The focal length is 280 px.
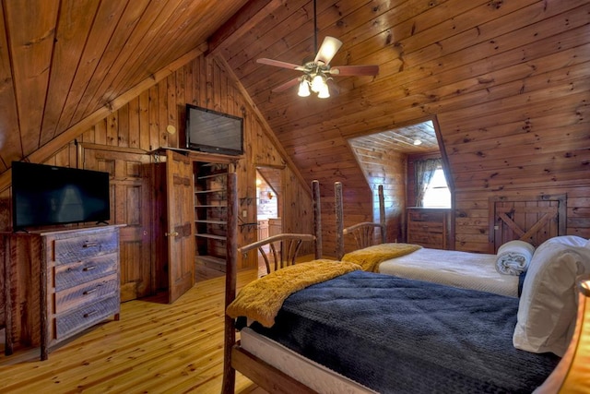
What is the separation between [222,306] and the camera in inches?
133

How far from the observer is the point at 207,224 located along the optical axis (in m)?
6.00

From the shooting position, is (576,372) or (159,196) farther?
(159,196)

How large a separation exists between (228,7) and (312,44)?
1097 millimetres

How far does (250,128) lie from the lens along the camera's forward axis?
5078mm

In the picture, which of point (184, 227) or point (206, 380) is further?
point (184, 227)

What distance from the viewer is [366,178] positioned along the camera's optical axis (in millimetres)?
5191

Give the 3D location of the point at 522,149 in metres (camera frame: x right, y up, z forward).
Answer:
(2.91, 0.61, 3.56)

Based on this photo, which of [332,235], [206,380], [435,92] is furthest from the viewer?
[332,235]

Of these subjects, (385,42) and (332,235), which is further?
(332,235)

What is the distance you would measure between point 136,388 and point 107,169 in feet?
8.57

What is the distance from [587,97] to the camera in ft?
9.39

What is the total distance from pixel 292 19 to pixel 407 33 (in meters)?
1.40

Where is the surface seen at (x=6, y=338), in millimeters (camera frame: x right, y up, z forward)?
(-2426, -1188, 2342)

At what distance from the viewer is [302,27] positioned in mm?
3482

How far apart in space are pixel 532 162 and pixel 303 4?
352 cm

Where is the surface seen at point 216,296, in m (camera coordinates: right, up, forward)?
(-1.06, -1.34, 3.73)

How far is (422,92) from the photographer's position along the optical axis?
350 centimetres

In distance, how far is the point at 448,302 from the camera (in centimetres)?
160

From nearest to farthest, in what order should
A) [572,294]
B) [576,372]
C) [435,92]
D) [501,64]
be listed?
[576,372] → [572,294] → [501,64] → [435,92]

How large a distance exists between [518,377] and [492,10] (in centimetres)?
303

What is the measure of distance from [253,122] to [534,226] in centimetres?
464

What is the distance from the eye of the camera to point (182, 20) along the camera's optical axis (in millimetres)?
2389
